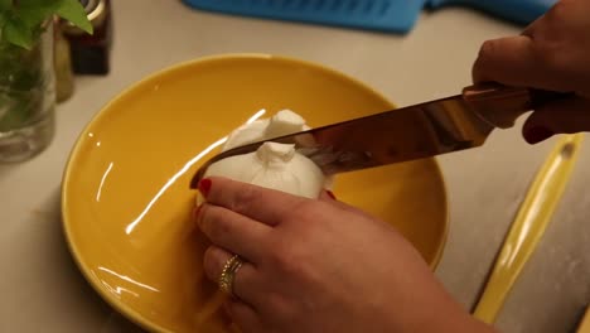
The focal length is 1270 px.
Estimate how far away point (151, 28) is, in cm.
95.8
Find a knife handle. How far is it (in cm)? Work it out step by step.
Position in the image: (507, 101)
Opposite edges: (467, 102), (574, 96)
Apparent size = sqrt((574 - 467)**2 + (102 - 96)**2) = 107 px
Actual size ~ 6.2 cm
Distance = focal length * actual size / apparent size = 1270 * 6.2 / 107 = 73.6 cm
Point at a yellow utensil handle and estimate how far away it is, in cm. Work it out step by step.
Position in the image: (530, 225)
Opposite edges: (482, 318), (578, 134)
Apparent size = sqrt((578 - 482)**2 + (318 - 134)**2) = 208 px
Actual size ~ 13.9 cm
Distance = focal length * actual size / apparent size = 1270 * 13.9 / 208 = 84.9 cm
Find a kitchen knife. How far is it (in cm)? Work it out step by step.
Position in the image: (410, 129)
Opposite edges: (190, 182), (569, 95)
Apparent size = sqrt((569 - 190)**2 + (182 - 95)**2) = 389 px
Actual size ~ 23.8 cm
Distance = focal length * actual size / apparent size = 1270 * 23.8 / 389 = 77.7 cm
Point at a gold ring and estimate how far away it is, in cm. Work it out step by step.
Position in the image: (230, 274)
Opposite edges: (223, 292), (236, 255)
Apparent size = sqrt((236 - 223)**2 + (292 - 255)**2) = 39 px
Actual size ~ 2.2 cm
Distance = focal length * actual size / apparent size = 1270 * 2.2 / 39 = 71.6 cm
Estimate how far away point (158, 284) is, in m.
0.785
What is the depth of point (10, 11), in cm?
72.8
